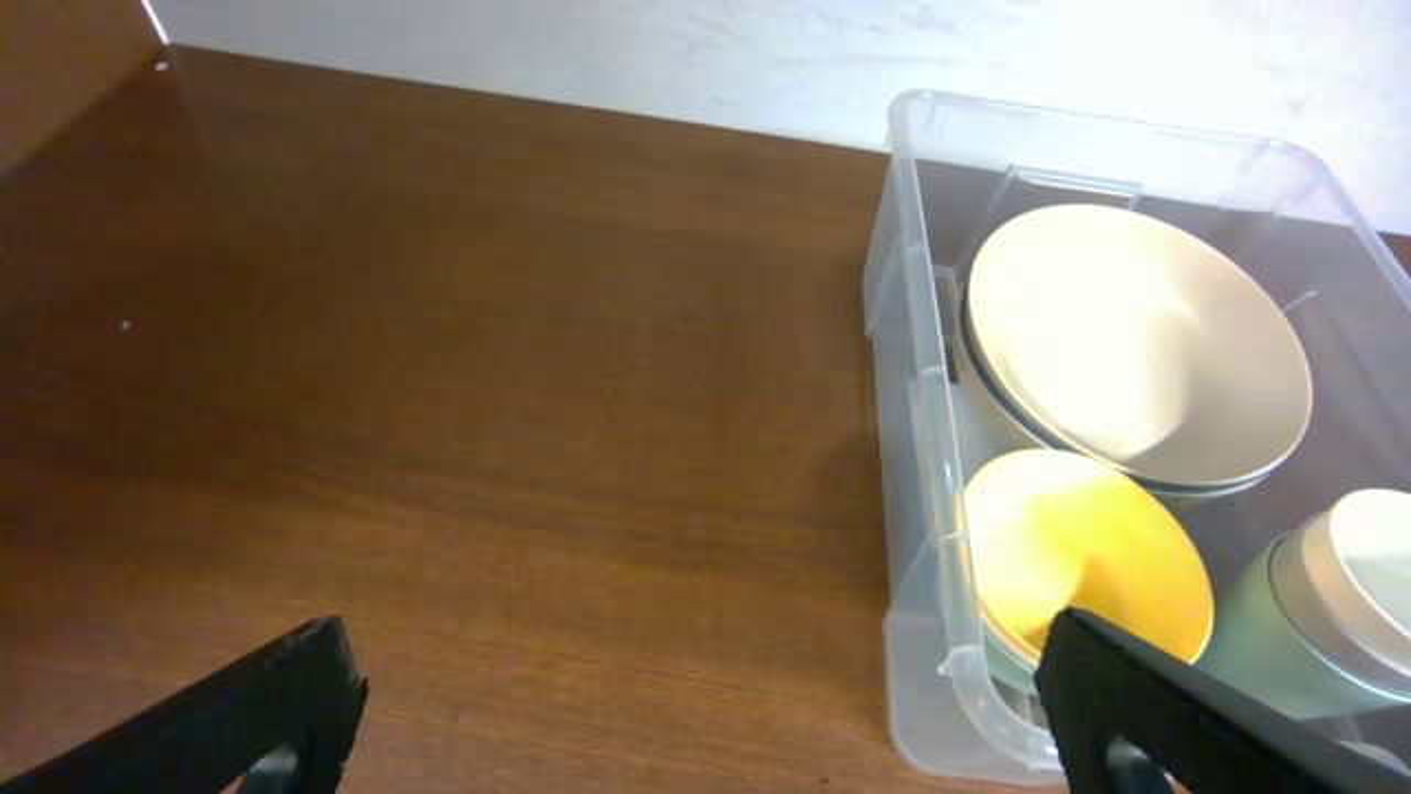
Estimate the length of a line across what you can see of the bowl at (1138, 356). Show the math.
True span ~ 20.2 cm
Edges: (969, 280), (1309, 416)
Span in the image = sqrt((1309 - 969)**2 + (416 - 280)**2) = 366 px
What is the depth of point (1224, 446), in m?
0.418
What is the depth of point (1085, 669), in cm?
8.6
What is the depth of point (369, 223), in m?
0.531
